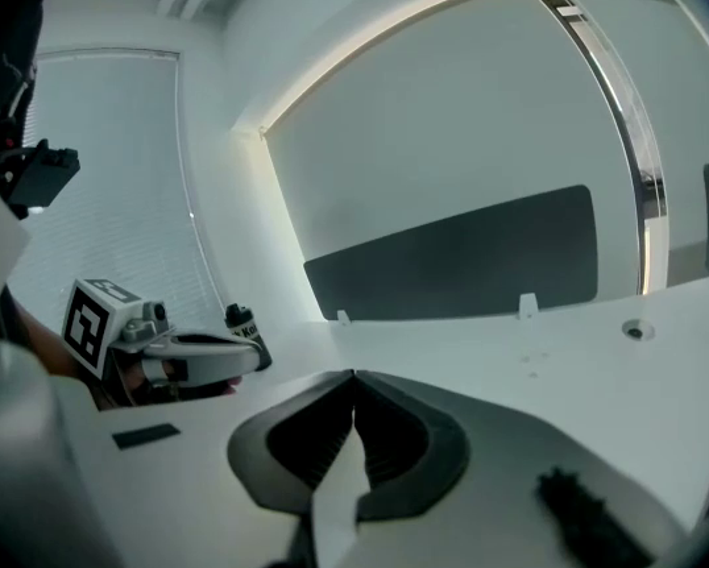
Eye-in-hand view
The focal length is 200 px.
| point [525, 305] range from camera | 0.351 meters |
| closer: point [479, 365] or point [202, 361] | point [202, 361] |
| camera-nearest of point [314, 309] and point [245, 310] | point [245, 310] |
